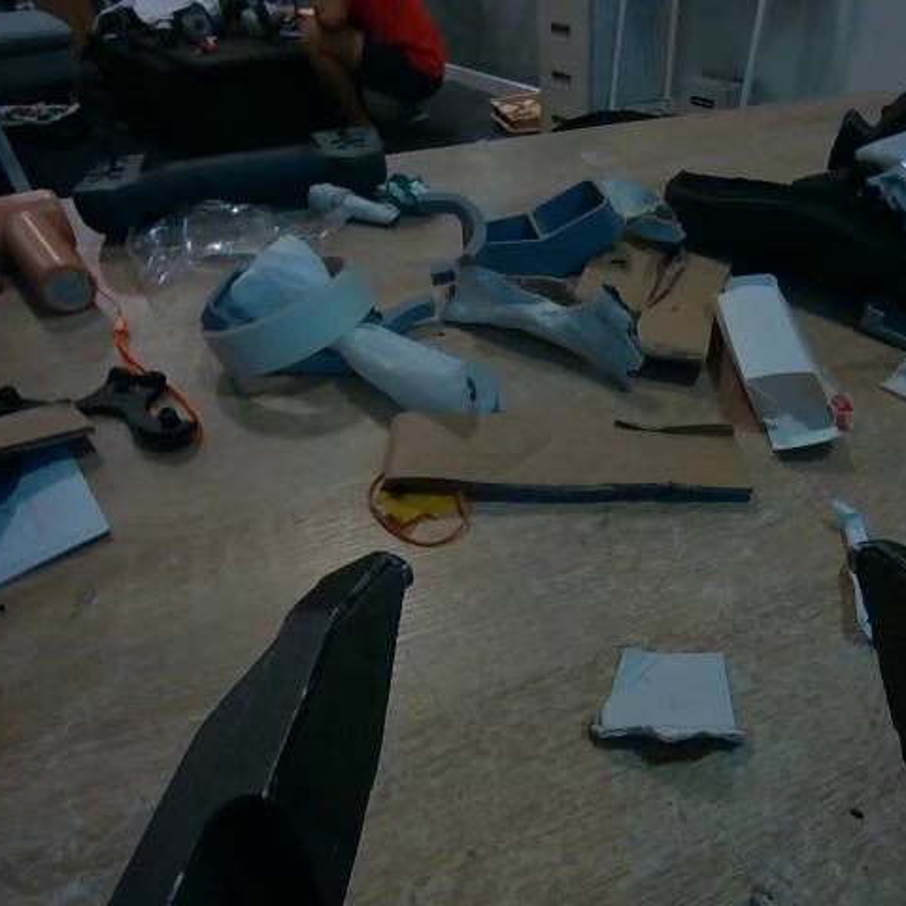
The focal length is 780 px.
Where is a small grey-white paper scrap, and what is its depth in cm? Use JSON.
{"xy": [665, 697], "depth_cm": 23.2}
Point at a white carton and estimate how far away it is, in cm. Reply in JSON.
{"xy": [776, 361], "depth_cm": 33.7}
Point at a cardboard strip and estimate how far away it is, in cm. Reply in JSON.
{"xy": [561, 459], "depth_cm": 31.0}
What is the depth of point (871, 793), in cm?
21.0
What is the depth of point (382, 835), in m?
0.20
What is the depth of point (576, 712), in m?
0.23
